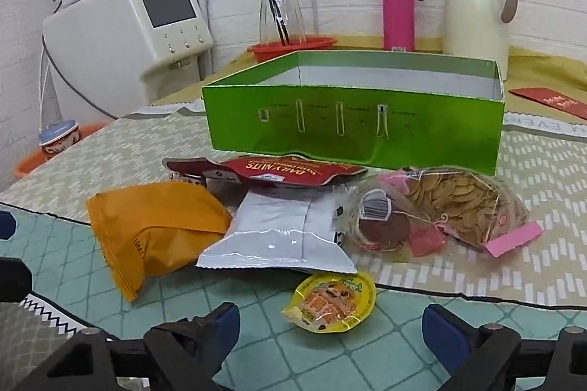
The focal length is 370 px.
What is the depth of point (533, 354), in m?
0.081
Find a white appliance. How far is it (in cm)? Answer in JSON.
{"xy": [152, 27], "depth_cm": 65.3}
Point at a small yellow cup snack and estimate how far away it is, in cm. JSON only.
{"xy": [331, 301], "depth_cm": 16.8}
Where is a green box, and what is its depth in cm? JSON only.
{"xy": [356, 132], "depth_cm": 30.0}
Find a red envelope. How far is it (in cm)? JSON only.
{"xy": [574, 107], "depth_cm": 47.2}
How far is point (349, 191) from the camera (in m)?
0.235
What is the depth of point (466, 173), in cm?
20.8
